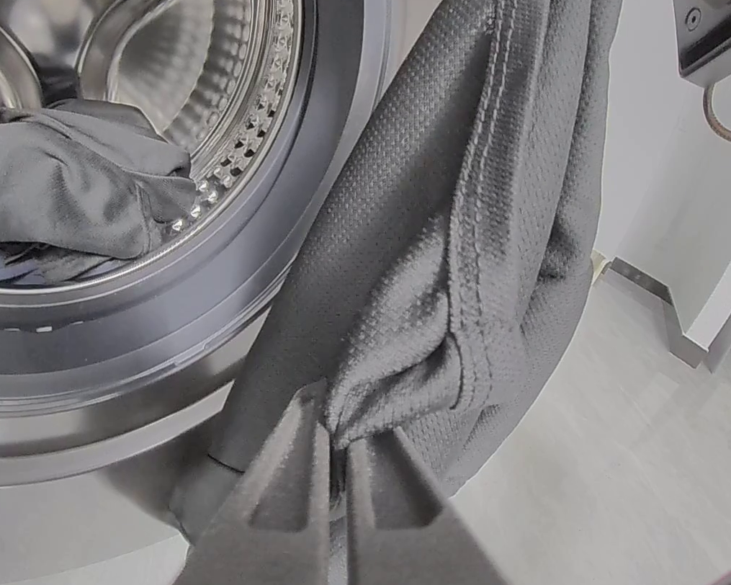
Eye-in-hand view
The distance between the camera and pixel (326, 150) comes out to twenty centimetres.
The distance between the camera and pixel (16, 84) comes out to twenty-two centimetres.
The distance between the camera and pixel (63, 161) comes out to nineteen centimetres.
The distance between the camera and pixel (637, 338) comes out to one hundred forty-four centimetres.
The distance between the camera and pixel (219, 355) comes out to twenty-four centimetres.
The distance between the camera and pixel (75, 322) comes out to nineteen centimetres.
The distance between the lens and pixel (181, 297) is twenty-two centimetres.
